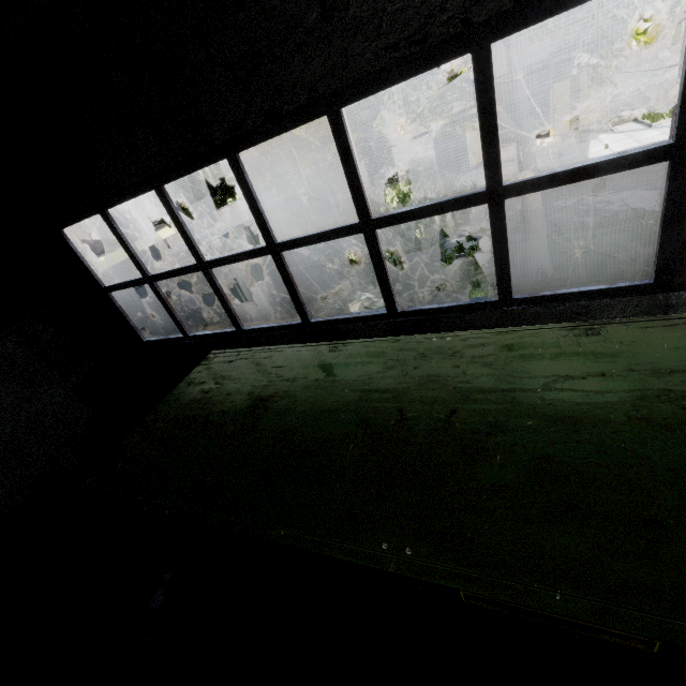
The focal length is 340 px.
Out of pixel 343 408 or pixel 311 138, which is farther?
pixel 311 138

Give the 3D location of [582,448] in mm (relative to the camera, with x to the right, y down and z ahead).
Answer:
(1295, 571, 1854)

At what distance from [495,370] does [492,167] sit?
1873mm

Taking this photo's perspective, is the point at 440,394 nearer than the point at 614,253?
Yes

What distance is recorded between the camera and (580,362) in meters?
2.34

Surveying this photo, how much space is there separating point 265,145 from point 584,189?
1282cm

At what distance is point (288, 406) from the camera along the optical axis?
3006 millimetres

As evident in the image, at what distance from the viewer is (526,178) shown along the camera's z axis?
10.1 ft

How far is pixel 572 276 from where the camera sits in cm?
868

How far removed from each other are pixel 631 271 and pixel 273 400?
29.9 feet

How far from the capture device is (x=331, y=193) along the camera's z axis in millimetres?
15344

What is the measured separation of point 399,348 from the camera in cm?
317

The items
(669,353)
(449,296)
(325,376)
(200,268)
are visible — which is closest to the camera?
(669,353)

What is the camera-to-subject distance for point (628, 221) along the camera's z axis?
955cm

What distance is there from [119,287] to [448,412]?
606 cm

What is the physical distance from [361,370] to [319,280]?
469 inches

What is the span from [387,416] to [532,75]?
4433 cm

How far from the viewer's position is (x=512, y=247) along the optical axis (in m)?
10.9

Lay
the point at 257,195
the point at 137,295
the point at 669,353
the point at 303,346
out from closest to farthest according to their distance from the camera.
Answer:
1. the point at 669,353
2. the point at 303,346
3. the point at 257,195
4. the point at 137,295

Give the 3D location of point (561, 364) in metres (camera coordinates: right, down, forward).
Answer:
(1.51, 0.15, 2.38)

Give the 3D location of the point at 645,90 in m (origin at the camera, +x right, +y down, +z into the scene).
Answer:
(15.86, -13.22, 17.97)

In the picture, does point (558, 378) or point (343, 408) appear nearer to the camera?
point (558, 378)

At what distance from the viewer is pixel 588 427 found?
1941 millimetres
